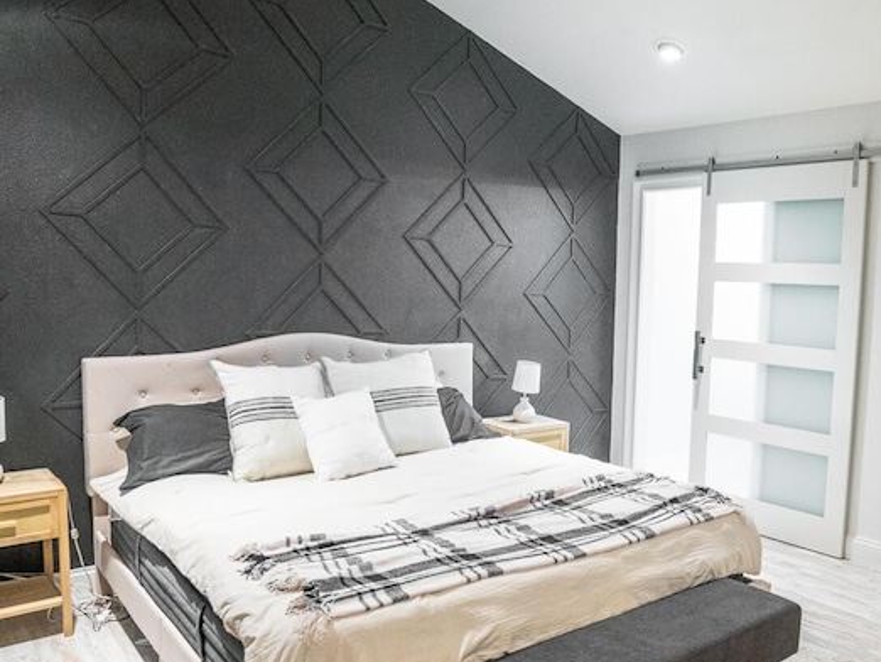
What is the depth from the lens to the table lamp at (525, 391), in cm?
480.5
